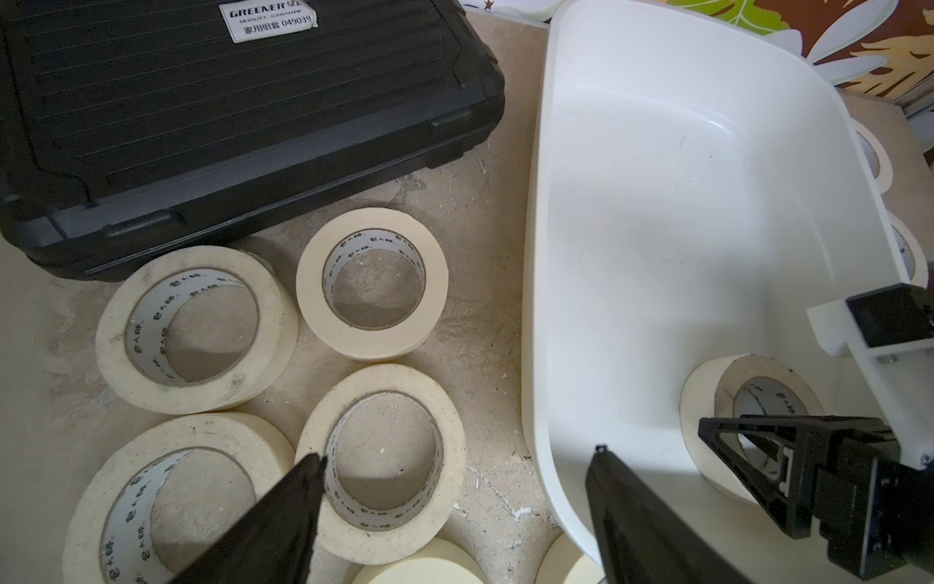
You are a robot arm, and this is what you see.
What's the horizontal offset of the loose rolls located at (x=370, y=283) from the tool tip in this view? -> 83 mm to the left
Teleop check — nudging the hand 450 mm forward, would it still be short of the loose rolls located at (x=370, y=283)? Answer yes or no. -> no
